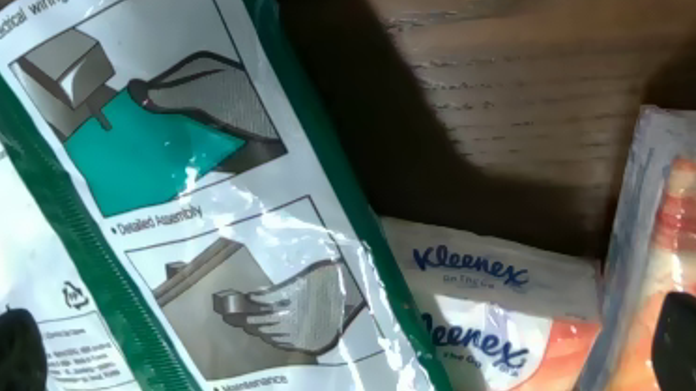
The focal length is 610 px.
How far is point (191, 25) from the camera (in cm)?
11.1
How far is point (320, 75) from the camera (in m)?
0.14
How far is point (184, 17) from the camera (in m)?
0.11
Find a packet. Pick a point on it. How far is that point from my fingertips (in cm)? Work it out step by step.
Where the fingertips would meet: at (333, 357), depth ≈ 9.5 cm
Packet: at (504, 294), depth ≈ 12.8 cm
Ahead = object depth − fingertip depth = 12.8 − 9.5 = 3.3 cm
Right of the fingertips ≈ 3.6 cm
Down from the fingertips ≈ -0.1 cm
Straight-line distance = √(ahead² + right² + down²) = √(3.3² + 3.6² + (-0.1)²) = 4.9 cm
